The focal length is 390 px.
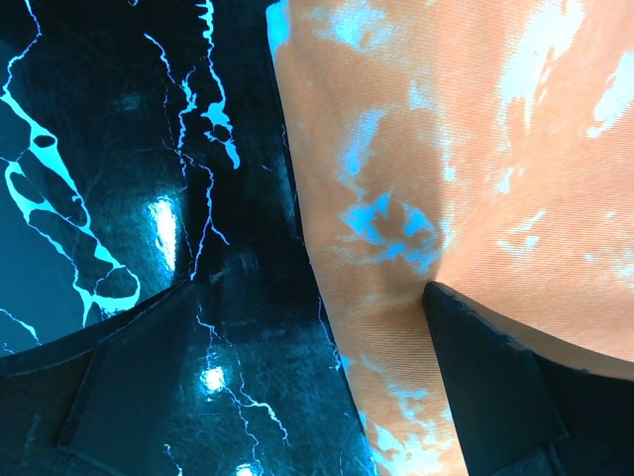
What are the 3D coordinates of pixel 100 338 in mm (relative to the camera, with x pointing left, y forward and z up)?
(50, 87, -22)

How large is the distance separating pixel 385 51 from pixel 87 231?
13.2 centimetres

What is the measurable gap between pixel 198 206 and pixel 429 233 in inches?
3.62

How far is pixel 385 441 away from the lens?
0.572ft

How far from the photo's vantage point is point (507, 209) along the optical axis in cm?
14.9

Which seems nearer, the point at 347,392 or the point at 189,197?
the point at 189,197

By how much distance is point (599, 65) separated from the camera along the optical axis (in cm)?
13.7

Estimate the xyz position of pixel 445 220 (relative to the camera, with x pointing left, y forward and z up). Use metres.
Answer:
(-0.047, 0.142, 0.008)

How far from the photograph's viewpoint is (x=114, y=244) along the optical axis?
0.16 meters

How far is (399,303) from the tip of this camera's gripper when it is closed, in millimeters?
35

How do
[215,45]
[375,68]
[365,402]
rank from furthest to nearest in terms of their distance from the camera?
1. [365,402]
2. [215,45]
3. [375,68]

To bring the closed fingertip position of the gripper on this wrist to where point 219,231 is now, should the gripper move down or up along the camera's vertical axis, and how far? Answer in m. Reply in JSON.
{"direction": "up", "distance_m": 0.023}

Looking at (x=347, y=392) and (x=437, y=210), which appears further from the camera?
(x=347, y=392)

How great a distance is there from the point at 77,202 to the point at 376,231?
118 mm

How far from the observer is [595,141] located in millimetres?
148

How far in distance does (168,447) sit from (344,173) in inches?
5.78

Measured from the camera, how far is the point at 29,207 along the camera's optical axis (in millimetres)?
150

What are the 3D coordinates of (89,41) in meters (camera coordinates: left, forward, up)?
(0.085, 0.142, 0.074)

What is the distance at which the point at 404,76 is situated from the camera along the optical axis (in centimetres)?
12.5

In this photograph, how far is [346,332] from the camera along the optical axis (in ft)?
0.52

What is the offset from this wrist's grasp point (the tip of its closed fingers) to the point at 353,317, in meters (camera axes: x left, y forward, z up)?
(-0.016, 0.007, -0.011)

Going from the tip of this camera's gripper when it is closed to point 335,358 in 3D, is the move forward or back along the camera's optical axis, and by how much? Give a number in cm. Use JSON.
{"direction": "forward", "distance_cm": 2.9}

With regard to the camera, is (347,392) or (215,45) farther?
(347,392)

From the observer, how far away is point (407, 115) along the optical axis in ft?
0.42

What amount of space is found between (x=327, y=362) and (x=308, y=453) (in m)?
0.05

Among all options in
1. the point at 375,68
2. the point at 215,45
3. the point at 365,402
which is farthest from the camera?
the point at 365,402

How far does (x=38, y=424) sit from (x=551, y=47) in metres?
0.17
